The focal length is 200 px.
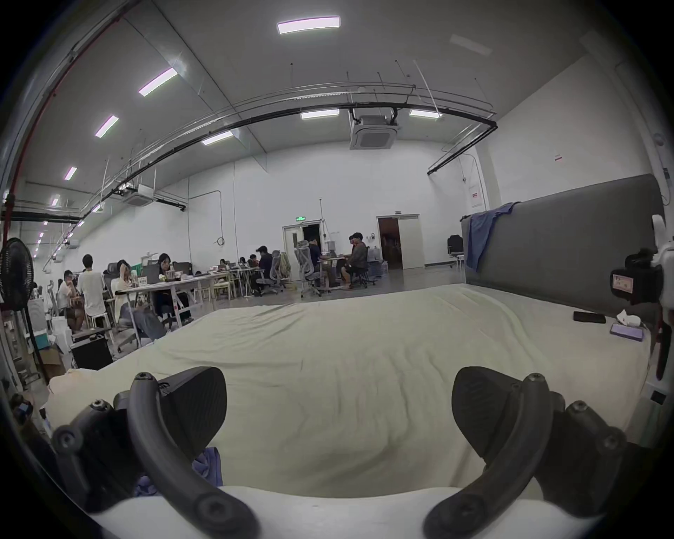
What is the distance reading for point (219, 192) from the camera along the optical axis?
7136mm

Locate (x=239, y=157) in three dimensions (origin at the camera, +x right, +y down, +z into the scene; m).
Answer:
(-4.106, -4.712, 6.900)

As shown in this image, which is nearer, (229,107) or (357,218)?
(229,107)

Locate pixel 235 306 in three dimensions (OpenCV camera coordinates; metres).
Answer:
(-2.247, 0.801, 4.013)

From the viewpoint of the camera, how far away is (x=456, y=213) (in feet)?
23.545

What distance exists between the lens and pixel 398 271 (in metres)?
6.873

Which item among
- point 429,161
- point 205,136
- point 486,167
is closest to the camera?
point 205,136

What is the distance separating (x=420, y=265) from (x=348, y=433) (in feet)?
25.587

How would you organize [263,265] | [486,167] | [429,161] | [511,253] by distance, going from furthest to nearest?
[429,161] → [486,167] → [263,265] → [511,253]

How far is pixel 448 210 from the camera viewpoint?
717.5 centimetres

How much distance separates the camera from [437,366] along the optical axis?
44.6 cm

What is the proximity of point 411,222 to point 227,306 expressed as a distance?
6.779m

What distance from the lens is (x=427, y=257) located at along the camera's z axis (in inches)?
288.68

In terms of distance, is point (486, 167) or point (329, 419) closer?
point (329, 419)

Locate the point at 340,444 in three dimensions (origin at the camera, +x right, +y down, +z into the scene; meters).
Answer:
(0.005, 0.299, 0.258)

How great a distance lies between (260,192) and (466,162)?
8643 millimetres

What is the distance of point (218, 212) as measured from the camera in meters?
7.188

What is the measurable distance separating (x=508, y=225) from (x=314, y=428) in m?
1.290

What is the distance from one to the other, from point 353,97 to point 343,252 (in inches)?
204.24

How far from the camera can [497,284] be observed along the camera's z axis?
1.001 m

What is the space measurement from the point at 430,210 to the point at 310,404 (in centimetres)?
821.7

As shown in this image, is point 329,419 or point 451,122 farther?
point 451,122

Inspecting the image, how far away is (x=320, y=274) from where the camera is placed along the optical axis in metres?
4.045
